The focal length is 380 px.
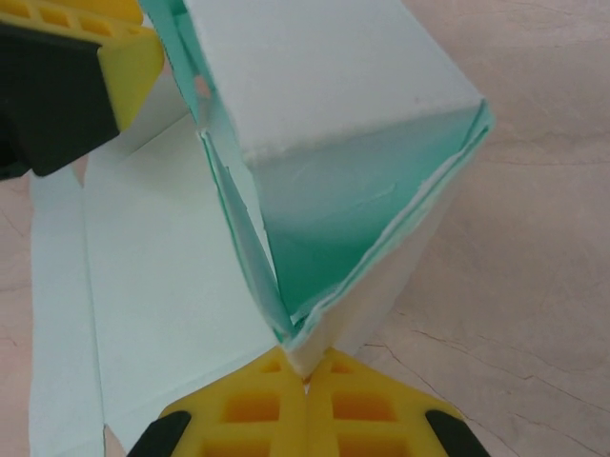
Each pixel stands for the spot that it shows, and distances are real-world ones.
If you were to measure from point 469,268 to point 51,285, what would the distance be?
0.266 meters

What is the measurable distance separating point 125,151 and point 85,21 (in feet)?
0.527

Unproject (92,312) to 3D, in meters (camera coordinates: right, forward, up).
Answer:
(-0.132, 0.237, -0.053)

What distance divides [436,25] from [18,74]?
228 millimetres

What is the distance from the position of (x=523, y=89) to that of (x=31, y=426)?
0.344m

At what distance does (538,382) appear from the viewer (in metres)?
0.156

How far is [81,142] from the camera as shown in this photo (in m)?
0.143

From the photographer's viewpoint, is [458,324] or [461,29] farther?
[461,29]

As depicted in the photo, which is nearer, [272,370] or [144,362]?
[272,370]

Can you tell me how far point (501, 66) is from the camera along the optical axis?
213mm

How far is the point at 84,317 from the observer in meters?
0.238

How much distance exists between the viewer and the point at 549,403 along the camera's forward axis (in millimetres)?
153

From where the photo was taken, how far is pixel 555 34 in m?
0.209

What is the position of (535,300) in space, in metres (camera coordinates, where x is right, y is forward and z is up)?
(0.106, 0.167, -0.032)

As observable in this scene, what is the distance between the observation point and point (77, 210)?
275 millimetres

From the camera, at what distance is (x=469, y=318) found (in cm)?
17.3

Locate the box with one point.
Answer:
(324, 125)

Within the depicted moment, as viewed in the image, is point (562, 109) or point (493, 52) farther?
point (493, 52)
